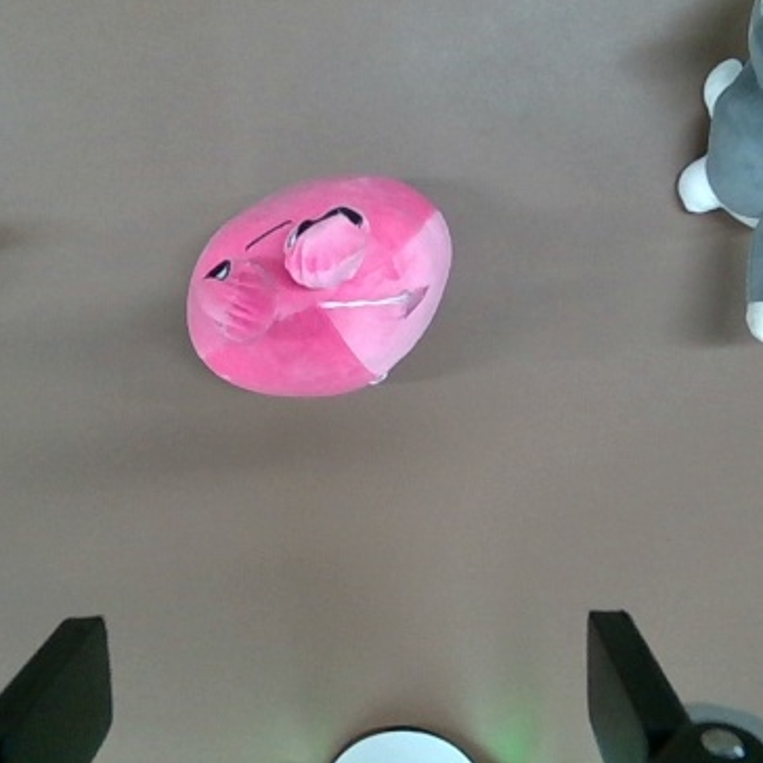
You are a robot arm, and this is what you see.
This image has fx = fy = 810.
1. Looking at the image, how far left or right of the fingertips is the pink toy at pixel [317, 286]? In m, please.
0.034m left to line up with the pink toy at pixel [317, 286].
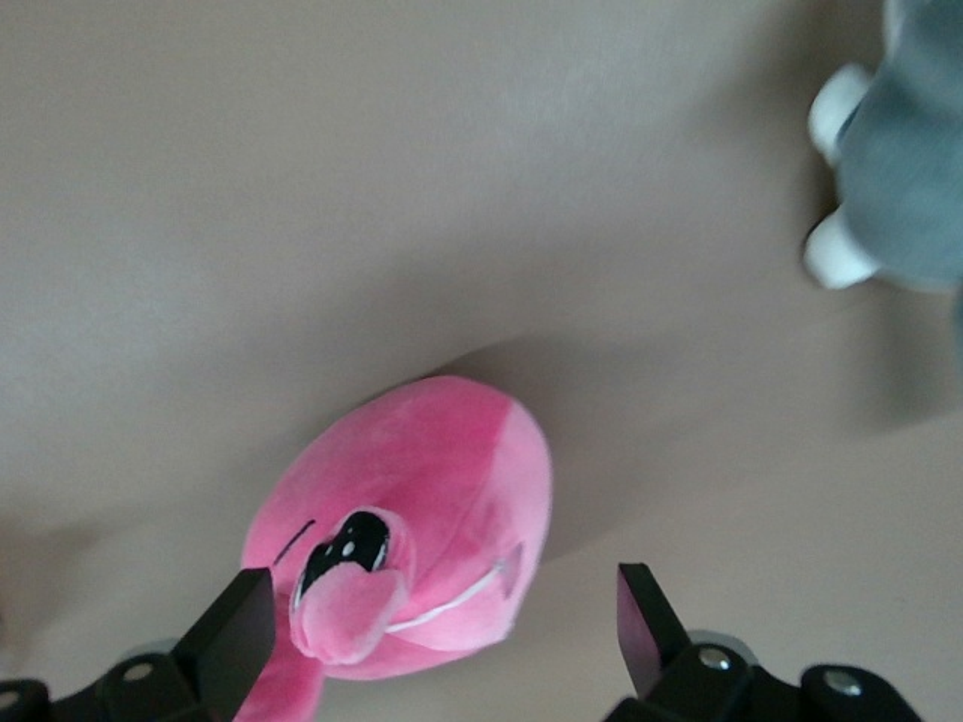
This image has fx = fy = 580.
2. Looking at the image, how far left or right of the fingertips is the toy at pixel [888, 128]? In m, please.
0.192m right to line up with the toy at pixel [888, 128].
